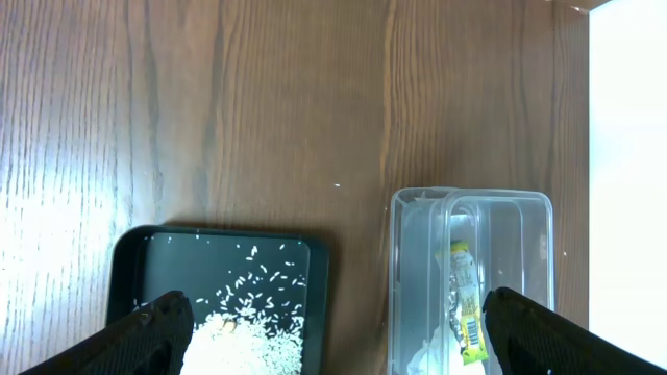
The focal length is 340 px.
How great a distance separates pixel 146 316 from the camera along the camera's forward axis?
0.075 meters

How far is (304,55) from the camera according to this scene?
37.9 cm

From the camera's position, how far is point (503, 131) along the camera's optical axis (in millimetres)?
464

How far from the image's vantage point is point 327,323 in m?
0.376

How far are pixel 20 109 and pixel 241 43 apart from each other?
0.207 m

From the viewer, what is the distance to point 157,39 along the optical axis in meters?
0.332

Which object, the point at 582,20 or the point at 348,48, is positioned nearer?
the point at 348,48

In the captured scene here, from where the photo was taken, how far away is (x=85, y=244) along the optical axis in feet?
1.010

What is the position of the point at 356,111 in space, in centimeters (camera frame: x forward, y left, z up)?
(39.6, -2.4, 8.9)

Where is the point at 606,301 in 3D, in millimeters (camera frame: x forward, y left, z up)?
(490, -394, -166)

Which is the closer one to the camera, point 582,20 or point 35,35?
point 35,35

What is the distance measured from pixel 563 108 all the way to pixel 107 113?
58.6cm

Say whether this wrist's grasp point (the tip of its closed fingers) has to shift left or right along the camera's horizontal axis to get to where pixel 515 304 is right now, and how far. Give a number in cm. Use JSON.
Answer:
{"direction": "right", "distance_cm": 4.5}

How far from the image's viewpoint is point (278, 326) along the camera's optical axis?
35.9 centimetres

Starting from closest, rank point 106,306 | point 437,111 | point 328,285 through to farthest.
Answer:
point 106,306 → point 328,285 → point 437,111

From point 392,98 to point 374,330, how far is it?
277 mm

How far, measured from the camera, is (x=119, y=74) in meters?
0.321

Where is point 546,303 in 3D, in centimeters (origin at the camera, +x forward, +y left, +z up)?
(35.2, -22.0, -12.1)

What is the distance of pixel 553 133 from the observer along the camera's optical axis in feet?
1.618

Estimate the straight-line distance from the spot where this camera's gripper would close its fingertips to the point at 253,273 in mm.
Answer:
277

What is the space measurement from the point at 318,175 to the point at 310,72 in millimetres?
116

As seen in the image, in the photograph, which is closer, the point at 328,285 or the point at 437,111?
the point at 328,285

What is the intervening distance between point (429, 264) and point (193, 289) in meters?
0.237

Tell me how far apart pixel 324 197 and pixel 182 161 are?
151 mm

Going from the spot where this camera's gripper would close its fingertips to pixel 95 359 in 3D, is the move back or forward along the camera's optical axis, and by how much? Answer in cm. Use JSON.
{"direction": "back", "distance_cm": 3.6}

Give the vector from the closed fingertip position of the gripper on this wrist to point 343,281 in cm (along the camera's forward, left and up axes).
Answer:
(28.8, -0.8, -7.2)

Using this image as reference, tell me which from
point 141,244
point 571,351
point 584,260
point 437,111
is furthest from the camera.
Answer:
point 584,260
